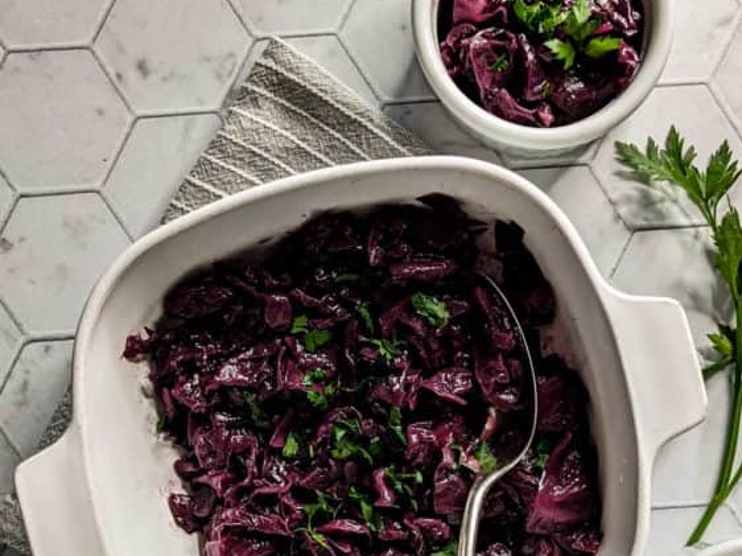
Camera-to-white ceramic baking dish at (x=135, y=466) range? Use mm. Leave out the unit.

664

